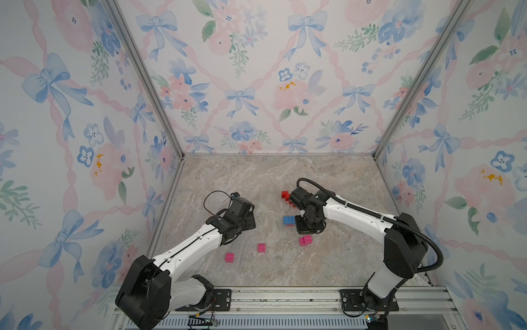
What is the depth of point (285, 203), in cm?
102.5
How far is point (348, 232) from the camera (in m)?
0.931
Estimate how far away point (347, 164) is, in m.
1.192
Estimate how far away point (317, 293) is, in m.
0.789
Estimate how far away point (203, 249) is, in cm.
51.7
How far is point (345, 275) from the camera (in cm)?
81.7
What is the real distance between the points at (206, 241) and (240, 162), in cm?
70.6
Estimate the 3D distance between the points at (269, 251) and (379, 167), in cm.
84.5
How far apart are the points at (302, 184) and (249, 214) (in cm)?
52.7
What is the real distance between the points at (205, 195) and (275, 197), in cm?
35.8
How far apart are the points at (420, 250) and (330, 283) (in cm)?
41.4
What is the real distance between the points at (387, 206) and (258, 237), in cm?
65.4
